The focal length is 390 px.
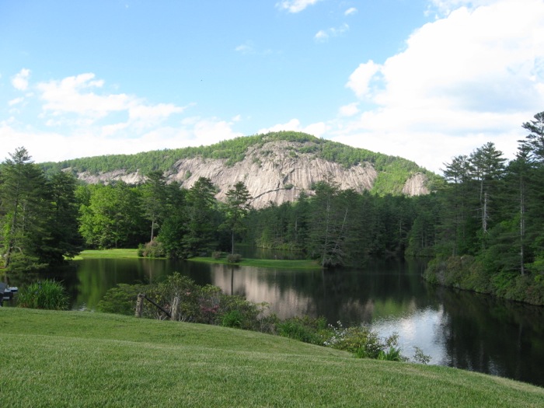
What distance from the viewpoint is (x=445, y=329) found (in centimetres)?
2278

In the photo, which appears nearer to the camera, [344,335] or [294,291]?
[344,335]

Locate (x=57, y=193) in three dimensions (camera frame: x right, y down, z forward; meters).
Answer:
(-24.05, -1.13, 44.34)

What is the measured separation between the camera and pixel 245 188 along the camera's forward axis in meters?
63.6

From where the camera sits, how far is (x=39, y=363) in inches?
234

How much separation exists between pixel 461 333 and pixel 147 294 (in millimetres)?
17068

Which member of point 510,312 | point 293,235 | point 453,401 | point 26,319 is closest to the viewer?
point 453,401

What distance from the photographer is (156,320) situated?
42.9ft

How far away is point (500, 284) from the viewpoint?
113 feet

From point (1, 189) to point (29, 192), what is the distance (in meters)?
2.28

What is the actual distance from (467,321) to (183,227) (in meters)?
41.4

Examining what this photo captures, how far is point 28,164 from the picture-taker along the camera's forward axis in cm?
3606

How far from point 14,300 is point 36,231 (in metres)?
15.8

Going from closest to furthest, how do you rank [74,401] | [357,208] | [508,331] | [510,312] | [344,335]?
[74,401] → [344,335] → [508,331] → [510,312] → [357,208]

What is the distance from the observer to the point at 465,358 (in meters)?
17.7

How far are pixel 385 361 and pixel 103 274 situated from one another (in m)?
31.9

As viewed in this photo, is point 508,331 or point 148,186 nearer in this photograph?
point 508,331

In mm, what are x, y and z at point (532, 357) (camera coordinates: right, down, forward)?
(12001, 7083, 18172)

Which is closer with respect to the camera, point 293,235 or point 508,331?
point 508,331

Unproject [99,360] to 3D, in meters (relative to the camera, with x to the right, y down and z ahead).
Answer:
(-2.76, 2.51, 6.31)

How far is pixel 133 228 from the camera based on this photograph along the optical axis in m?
65.7

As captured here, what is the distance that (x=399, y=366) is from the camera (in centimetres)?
898

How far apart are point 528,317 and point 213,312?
22.0m
